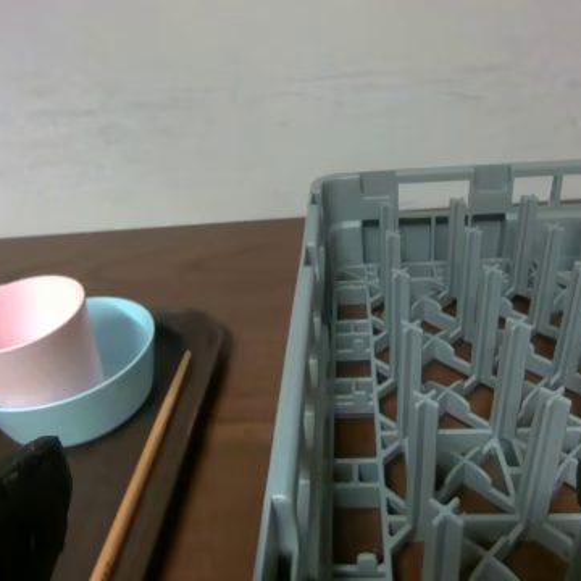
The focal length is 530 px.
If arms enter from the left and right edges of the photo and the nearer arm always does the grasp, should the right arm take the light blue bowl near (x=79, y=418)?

no

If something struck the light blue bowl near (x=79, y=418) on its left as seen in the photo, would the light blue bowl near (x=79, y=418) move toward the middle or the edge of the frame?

the middle

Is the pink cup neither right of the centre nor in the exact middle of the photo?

yes

